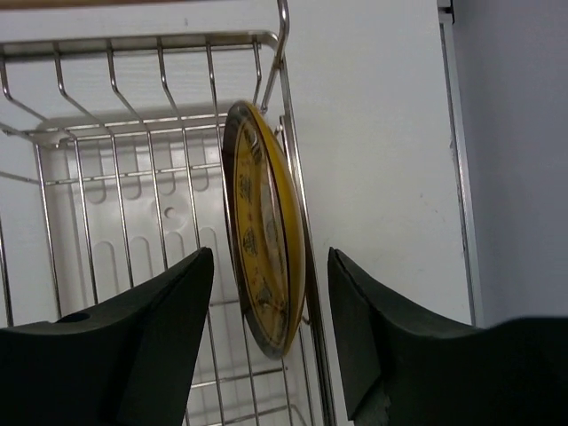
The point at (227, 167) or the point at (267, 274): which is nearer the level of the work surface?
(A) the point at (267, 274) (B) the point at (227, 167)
B
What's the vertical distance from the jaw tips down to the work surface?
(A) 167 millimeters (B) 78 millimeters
A
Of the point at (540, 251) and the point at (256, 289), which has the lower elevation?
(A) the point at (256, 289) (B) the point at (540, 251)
B
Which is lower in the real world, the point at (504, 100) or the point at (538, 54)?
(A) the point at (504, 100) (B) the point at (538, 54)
A
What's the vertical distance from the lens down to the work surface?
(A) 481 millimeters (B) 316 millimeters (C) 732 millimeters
B
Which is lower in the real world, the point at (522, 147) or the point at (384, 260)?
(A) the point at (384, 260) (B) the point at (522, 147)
A
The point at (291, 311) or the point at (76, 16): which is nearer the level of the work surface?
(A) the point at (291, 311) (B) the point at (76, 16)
B
